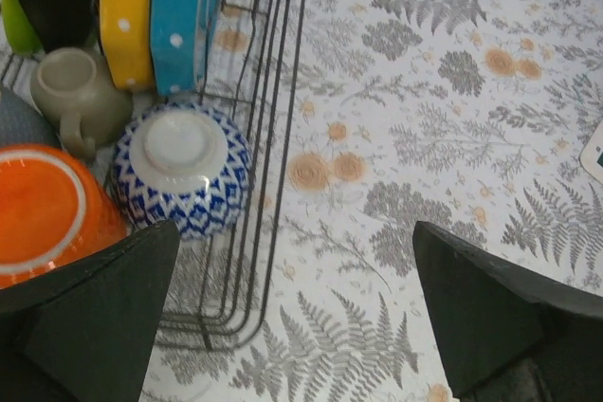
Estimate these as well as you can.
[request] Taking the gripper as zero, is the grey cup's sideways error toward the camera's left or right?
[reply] left
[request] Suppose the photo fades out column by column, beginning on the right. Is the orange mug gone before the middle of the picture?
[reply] no
